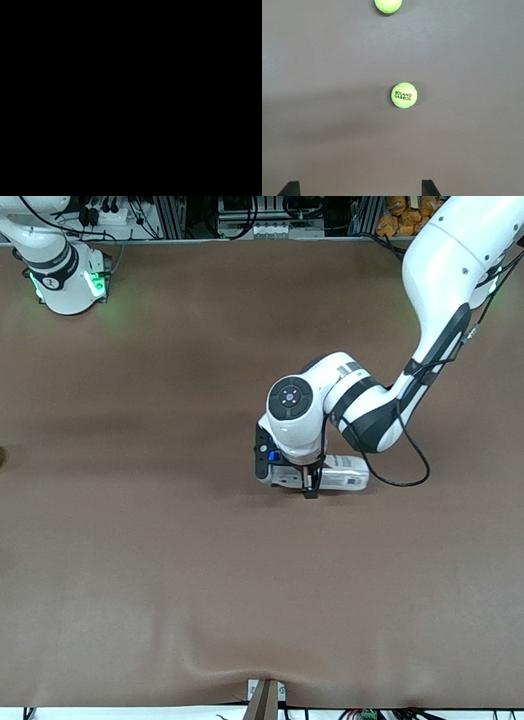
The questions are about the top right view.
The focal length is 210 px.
Q1. Before I do anything, I need to know how wide the printed ball at (403, 95) is. (Unit: inches) Leave out the unit.
A1. 2.7

